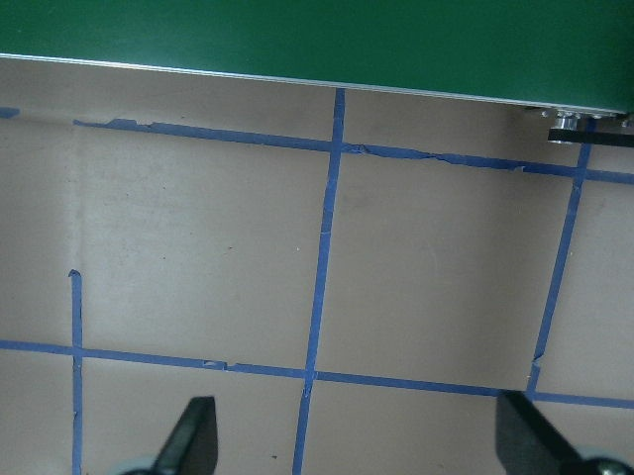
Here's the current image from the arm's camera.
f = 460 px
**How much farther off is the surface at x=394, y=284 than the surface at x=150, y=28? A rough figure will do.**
119 mm.

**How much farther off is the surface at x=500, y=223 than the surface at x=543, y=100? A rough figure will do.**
97 mm.

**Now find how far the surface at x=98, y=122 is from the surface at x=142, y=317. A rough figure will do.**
199 mm.

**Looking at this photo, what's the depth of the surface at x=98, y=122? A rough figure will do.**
438 mm.

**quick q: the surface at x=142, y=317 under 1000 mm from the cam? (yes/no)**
Yes.

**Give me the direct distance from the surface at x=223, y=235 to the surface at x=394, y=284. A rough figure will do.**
181 mm.

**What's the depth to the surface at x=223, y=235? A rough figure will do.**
461 mm.

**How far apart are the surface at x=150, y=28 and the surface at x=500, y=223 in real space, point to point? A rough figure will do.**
359 mm.

